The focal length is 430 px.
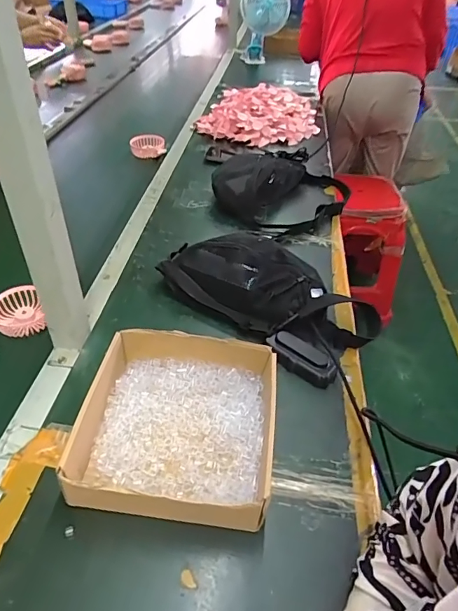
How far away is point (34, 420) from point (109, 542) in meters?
0.18

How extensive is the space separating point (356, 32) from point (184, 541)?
1.42 meters

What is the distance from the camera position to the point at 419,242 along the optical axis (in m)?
2.02

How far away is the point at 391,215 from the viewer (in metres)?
1.41

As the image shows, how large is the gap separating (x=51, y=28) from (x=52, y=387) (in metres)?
1.52

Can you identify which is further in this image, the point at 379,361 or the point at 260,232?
the point at 379,361

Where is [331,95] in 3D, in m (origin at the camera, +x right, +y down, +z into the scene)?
(0.324, -0.663, 1.371)

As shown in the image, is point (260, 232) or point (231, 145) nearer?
point (260, 232)

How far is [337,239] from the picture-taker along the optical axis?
0.88 metres

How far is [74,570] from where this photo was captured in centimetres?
40.9

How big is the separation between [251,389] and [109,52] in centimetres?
175.5

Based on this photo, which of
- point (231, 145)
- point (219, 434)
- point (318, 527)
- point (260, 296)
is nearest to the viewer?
point (318, 527)

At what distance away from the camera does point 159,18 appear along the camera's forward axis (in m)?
2.36

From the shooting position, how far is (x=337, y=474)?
1.634ft

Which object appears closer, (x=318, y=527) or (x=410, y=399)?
(x=318, y=527)

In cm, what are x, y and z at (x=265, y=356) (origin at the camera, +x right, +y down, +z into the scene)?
(4.7, 6.5, 55.7)

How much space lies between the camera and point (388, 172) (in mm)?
1635

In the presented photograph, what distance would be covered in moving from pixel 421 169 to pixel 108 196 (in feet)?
4.12

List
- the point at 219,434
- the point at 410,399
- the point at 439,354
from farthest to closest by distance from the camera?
the point at 439,354, the point at 410,399, the point at 219,434

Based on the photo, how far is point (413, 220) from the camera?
204.6cm

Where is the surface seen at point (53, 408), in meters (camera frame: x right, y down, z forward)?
(-0.217, 0.127, 0.536)

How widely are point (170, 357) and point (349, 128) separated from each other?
122.7cm

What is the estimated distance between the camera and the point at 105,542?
16.91 inches
